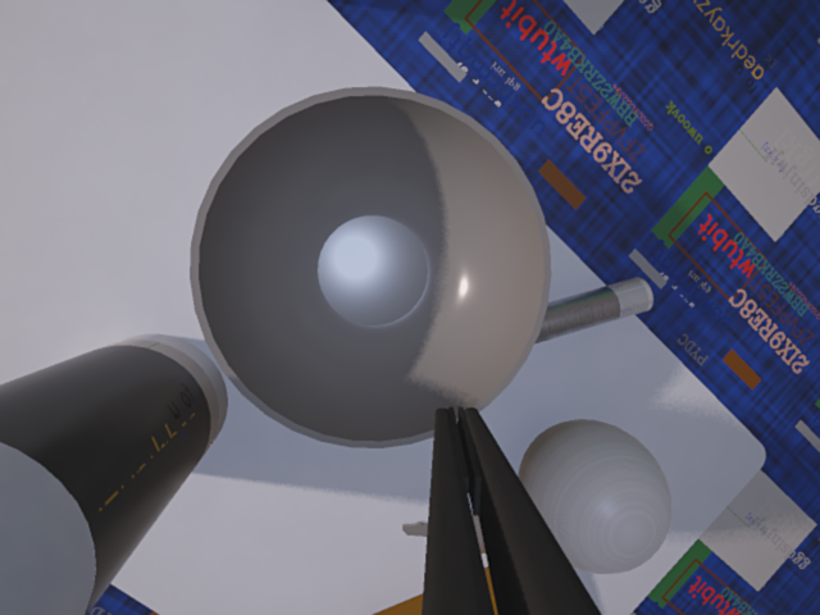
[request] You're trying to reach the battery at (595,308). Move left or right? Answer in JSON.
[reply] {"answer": "right"}
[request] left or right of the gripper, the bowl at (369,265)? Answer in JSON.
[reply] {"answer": "left"}
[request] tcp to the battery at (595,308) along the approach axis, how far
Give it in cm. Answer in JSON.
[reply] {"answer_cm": 11.2}
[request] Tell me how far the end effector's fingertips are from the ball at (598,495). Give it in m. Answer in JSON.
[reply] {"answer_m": 0.111}
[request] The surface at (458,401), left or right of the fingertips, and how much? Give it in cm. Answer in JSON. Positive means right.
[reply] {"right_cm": 1.1}
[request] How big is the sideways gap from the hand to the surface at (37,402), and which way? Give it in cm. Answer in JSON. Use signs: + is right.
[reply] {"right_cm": -11.0}
